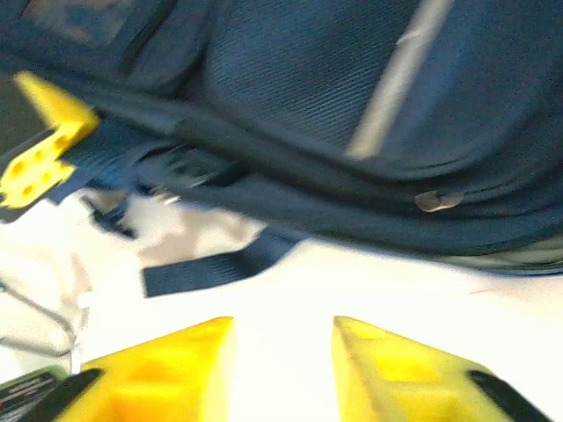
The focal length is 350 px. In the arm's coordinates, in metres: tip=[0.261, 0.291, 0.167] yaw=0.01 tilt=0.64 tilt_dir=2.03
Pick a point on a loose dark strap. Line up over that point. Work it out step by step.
Loose dark strap: at (219, 265)
Where the gripper would land: (351, 282)
Offset right in the picture ~ -0.095 m
Offset up in the picture ~ 0.010 m
Picture right, in the arm's axes = (cos(yaw), sin(yaw)) = (cos(0.01), sin(0.01)) = (1.000, 0.010)
Picture up, in the arm's axes = (-sin(yaw), cos(yaw)) = (-0.010, 1.000)
Move = offset right * picture right + offset up * picture up = -0.095 * (1.000, 0.010) + 0.010 * (-0.010, 1.000) = (-0.095, 0.009) m
Goal = tip + move = (0.261, 0.291) + (-0.095, 0.009) = (0.166, 0.300) m
Length of the move = sqrt((-0.095)**2 + 0.009**2) = 0.095 m
Lined up already (within 0.02 m)? 0.095 >= 0.02, so no
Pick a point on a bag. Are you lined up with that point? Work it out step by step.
Bag: at (308, 87)
Where the gripper would land: (351, 282)
Offset right in the picture ~ -0.009 m
Offset up in the picture ~ 0.102 m
Picture right, in the arm's axes = (cos(yaw), sin(yaw)) = (cos(0.01), sin(0.01)) = (1.000, 0.010)
Picture up, in the arm's axes = (-sin(yaw), cos(yaw)) = (-0.010, 1.000)
Move = offset right * picture right + offset up * picture up = -0.009 * (1.000, 0.010) + 0.102 * (-0.010, 1.000) = (-0.010, 0.102) m
Goal = tip + move = (0.261, 0.291) + (-0.010, 0.102) = (0.251, 0.393) m
Length of the move = sqrt((-0.010)**2 + 0.102**2) = 0.102 m
Lined up (within 0.02 m)? 0.102 >= 0.02, so no
